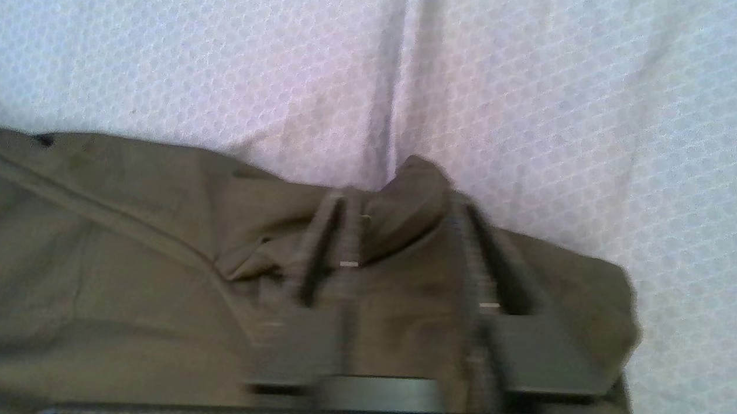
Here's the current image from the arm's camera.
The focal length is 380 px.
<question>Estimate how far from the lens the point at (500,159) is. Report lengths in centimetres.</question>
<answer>Roughly 19.1 centimeters.</answer>
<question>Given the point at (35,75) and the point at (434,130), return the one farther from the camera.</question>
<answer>The point at (35,75).</answer>
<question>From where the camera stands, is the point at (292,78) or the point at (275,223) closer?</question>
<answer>The point at (275,223).</answer>
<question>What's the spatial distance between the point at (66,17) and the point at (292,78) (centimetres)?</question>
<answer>Roughly 14.9 centimeters.</answer>
